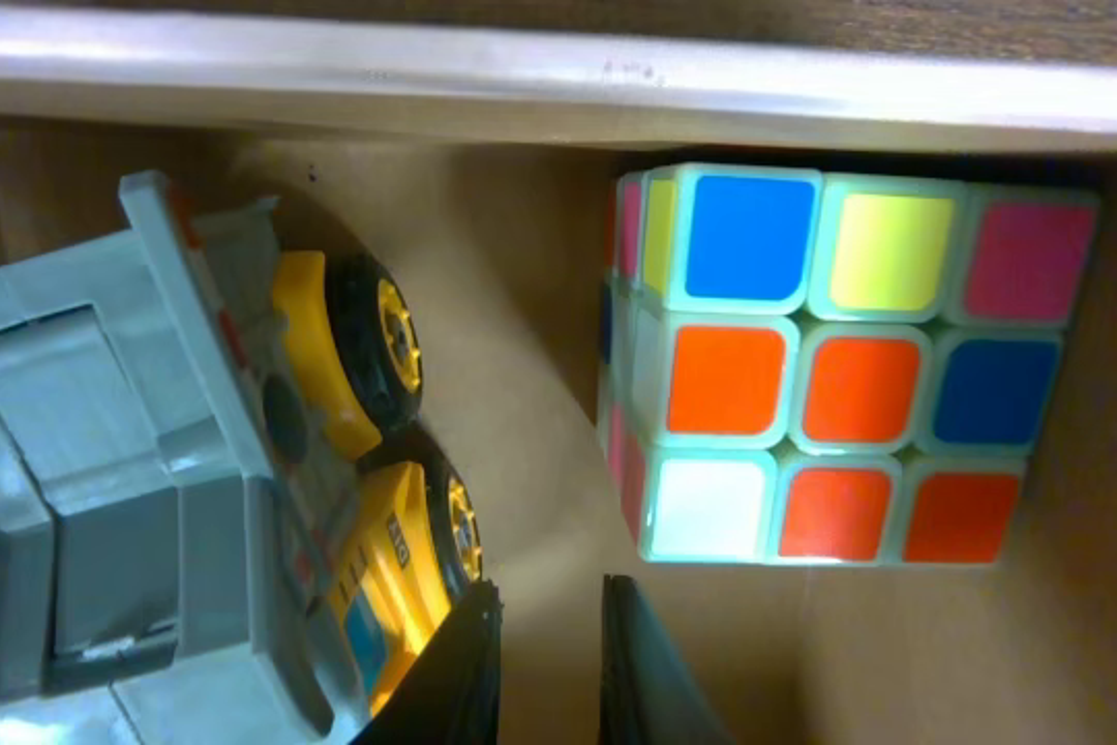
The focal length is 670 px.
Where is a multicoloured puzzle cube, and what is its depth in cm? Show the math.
Pixel: (838, 307)
Endpoints: (829, 564), (855, 173)
Size in the image = sqrt((855 - 829)^2 + (564 - 173)^2) = 392 px
Physical size ≈ 5.5 cm
Depth = focal length * physical size / size in the image = 670 * 5.5 / 392 = 9.4 cm
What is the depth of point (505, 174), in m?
0.137
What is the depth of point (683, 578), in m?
0.165
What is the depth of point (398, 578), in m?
0.110
